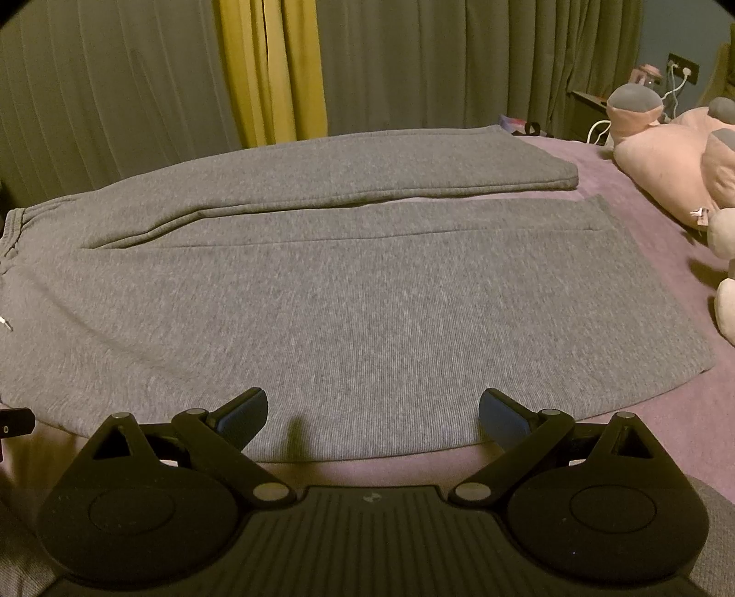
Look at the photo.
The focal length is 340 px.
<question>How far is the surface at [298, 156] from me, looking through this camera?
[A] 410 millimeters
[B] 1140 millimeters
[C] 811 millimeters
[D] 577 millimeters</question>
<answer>[A]</answer>
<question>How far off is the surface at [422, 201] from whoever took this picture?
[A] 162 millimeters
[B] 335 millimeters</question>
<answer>[B]</answer>
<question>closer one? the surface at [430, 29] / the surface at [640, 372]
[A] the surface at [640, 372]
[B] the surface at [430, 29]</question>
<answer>[A]</answer>
